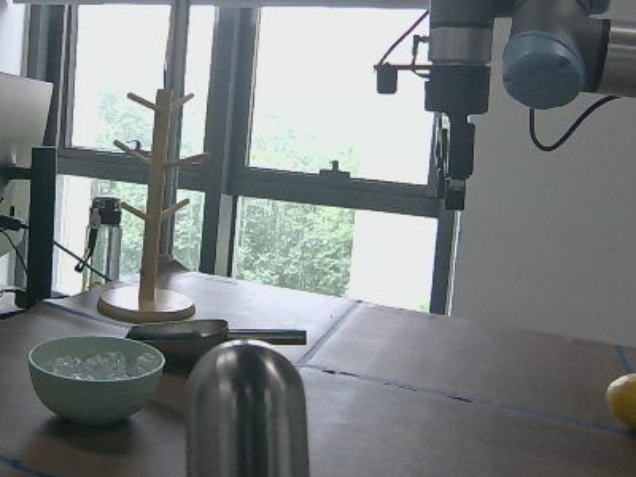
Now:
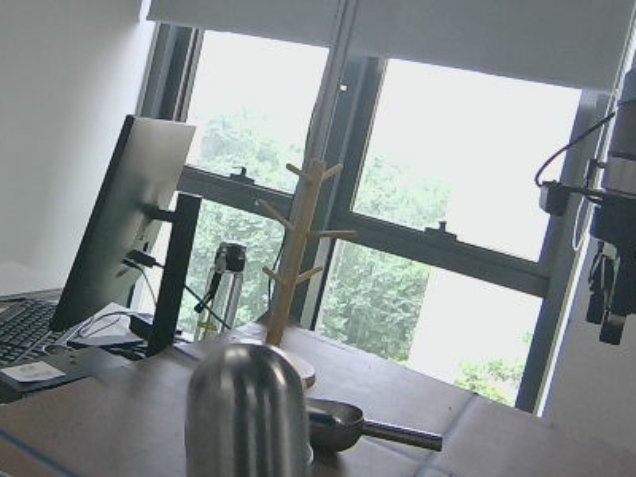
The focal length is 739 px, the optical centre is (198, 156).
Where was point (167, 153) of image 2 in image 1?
[13, 106]
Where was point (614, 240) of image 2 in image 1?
[445, 108]
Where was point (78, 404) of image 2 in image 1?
out of view
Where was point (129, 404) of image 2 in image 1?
out of view
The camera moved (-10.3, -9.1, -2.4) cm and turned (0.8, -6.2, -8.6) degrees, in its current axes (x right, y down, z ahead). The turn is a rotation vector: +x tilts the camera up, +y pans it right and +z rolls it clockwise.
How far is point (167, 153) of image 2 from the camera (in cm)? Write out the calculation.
Same point in image 1: (13, 106)
Lens distortion: small
Corrected for the turn = (13, 106) rotated by (-0.8, 6.2, 8.6) degrees = (104, 97)
Shift in x = 104 - 167 = -63 px
Pixels from centre = 104 - 198 = -94 px
Depth = (focal length × move right - pixels from centre × move ahead) / shift = (739 × (-10.3) - (-94) × (-2.4)) / (-63) = (-7611.7 - 225.6) / (-63) = -7837.3 / (-63) = 124.4 cm
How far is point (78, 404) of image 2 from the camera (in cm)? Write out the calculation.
Same point in image 1: out of view, so can't triangulate
Depth by eye ≈ 88.4 cm
